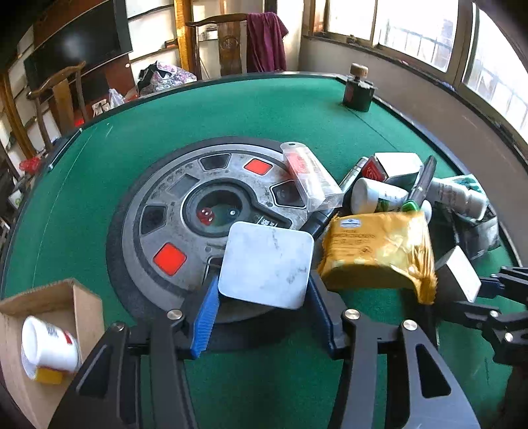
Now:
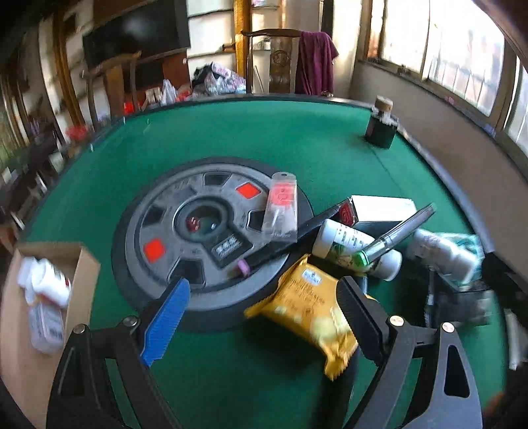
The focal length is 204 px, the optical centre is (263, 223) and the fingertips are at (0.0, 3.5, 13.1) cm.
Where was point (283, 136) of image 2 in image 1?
[266, 110]
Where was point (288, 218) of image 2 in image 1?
[323, 184]
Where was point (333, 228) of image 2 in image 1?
[374, 185]
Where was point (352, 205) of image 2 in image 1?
[378, 163]
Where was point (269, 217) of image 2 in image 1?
[304, 186]
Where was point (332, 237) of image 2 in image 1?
[377, 194]
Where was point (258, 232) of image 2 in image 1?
[290, 207]
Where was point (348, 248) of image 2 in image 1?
[392, 202]
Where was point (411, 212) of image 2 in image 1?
[420, 163]
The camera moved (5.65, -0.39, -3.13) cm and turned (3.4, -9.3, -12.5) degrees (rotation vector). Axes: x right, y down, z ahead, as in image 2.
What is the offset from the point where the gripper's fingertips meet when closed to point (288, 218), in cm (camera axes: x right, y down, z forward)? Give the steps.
Same point in image 1: (323, 184)
Lens distortion: small
Corrected for the turn = (323, 184) rotated by (-3.4, 9.3, 12.5) degrees = (367, 213)
Disparity in x = 367 − 288 = 79 px
Pixels from centre = 367 − 263 = 104 px
Depth = (focal length × move right − pixels from centre × move ahead) / disparity = (204 × 5.65 − 104 × (-3.13)) / 79 = (1152.6 − (-325.52)) / 79 = 1478.12 / 79 = 18.7 cm
Right of the camera = (x − centre x) × depth / focal length = (288 − 263) × 18.7 / 204 = 2.3 cm
Down from the camera = (y − centre y) × depth / focal length = (218 − 223) × 18.7 / 204 = -0.5 cm
From the fingertips = (right, down, depth) − fingertips = (2.3, -0.5, 18.7) − (0.0, 3.5, 13.1) = (2.3, -4.0, 5.6) cm
Would the fingertips close on that exact spot? no
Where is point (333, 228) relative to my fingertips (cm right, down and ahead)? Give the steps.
Same point in image 1: (374, 185)
Lens distortion: too large to triangulate
Depth by eye ≈ 15.8 cm
Right of the camera ≈ 5.7 cm
Down from the camera ≈ 0.5 cm
From the fingertips = (right, down, depth) − fingertips = (5.7, 0.5, 15.8) − (0.0, 3.5, 13.1) = (5.7, -3.0, 2.7) cm
Would the fingertips close on that exact spot? no
